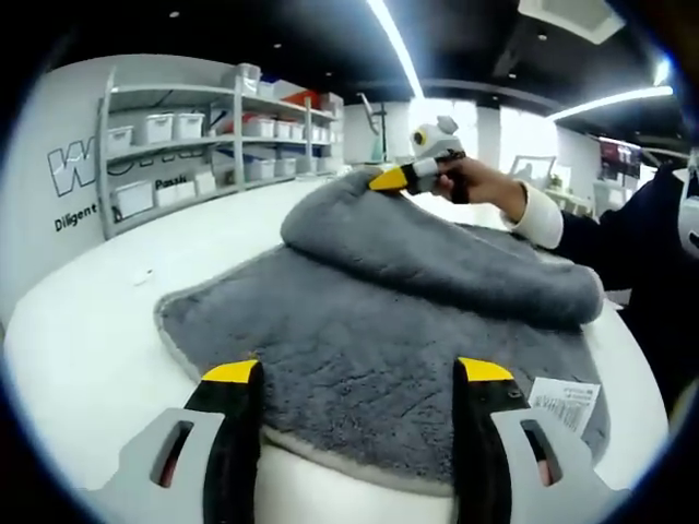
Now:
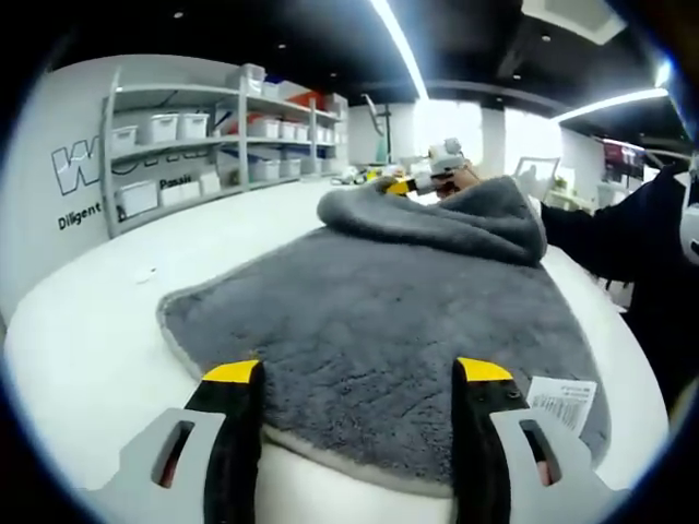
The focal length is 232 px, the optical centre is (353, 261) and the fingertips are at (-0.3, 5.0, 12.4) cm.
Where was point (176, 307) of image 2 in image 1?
[173, 309]
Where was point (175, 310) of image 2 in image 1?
[172, 312]
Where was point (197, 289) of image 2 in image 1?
[194, 290]
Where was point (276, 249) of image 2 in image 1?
[273, 249]
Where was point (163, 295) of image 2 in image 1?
[160, 296]
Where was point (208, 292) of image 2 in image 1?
[205, 293]
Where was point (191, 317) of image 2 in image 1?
[189, 318]
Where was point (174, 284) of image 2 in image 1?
[171, 285]
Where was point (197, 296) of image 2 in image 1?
[194, 297]
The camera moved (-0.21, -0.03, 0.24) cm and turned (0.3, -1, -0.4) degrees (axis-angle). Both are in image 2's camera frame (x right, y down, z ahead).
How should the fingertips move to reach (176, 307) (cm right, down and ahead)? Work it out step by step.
Match in image 1: (173, 309)
Lens distortion: too large to triangulate
Estimated depth ≈ 14.7 cm
Right of the camera ≈ -14.6 cm
Down from the camera ≈ 3.8 cm
From the fingertips = (right, down, depth) − fingertips = (-14.6, 3.8, 14.7) − (-0.3, 5.0, 12.4) = (-14.3, -1.2, 2.3) cm
If I closed now, would that point be between the fingertips? no
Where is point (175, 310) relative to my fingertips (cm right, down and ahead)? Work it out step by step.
Match in image 1: (172, 312)
Lens distortion: too large to triangulate
Estimated depth ≈ 14.4 cm
Right of the camera ≈ -14.5 cm
Down from the camera ≈ 4.0 cm
From the fingertips = (right, down, depth) − fingertips = (-14.5, 4.0, 14.4) − (-0.3, 5.0, 12.4) = (-14.2, -1.0, 2.0) cm
If I closed now, would that point be between the fingertips? no
